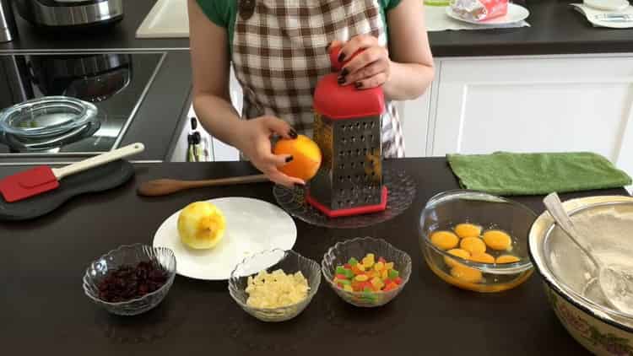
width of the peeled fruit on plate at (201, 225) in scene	7cm
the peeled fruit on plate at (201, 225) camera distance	134cm
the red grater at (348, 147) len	25cm
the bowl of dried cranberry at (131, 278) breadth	13cm
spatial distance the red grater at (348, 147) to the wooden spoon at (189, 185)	28cm
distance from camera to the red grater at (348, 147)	138cm
